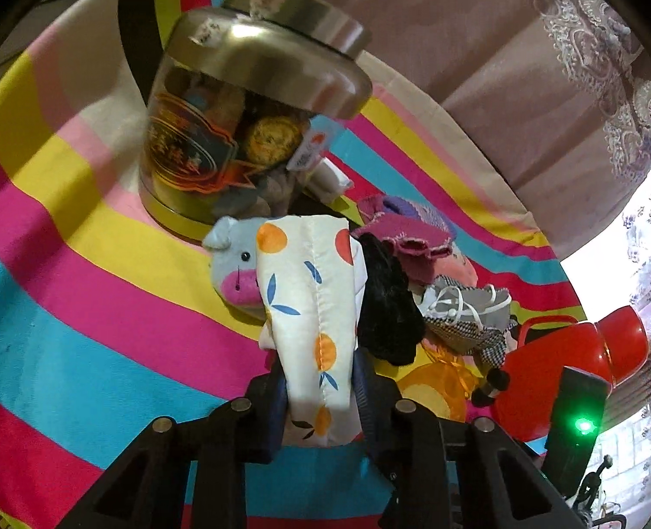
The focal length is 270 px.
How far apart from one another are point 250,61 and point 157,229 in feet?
0.412

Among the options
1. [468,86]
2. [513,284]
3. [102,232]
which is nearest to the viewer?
[102,232]

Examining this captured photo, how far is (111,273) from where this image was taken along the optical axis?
12.2cm

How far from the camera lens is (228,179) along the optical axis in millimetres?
136

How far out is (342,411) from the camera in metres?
0.105

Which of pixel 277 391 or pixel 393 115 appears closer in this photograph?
pixel 277 391

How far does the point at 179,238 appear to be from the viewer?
6.44 inches

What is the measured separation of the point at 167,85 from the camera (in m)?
0.099

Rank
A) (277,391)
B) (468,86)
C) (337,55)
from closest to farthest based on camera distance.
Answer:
(277,391) < (337,55) < (468,86)

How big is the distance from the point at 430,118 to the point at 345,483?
52.0cm

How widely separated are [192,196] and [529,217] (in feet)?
2.310

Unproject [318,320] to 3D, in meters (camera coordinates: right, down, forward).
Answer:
(-0.003, 0.025, 0.116)

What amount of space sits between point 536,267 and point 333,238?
2.034ft

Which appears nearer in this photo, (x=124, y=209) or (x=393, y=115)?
(x=124, y=209)

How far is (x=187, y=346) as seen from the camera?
0.422 ft

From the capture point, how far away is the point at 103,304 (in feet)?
0.363

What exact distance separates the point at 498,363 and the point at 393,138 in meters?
0.375

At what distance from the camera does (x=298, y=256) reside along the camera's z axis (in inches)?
4.91

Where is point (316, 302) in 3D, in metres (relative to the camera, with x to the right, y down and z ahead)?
(-0.004, 0.017, 0.120)

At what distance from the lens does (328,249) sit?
0.442ft

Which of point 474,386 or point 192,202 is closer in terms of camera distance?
point 192,202

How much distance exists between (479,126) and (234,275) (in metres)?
0.526

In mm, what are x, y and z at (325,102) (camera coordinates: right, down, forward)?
(0, -81, 116)
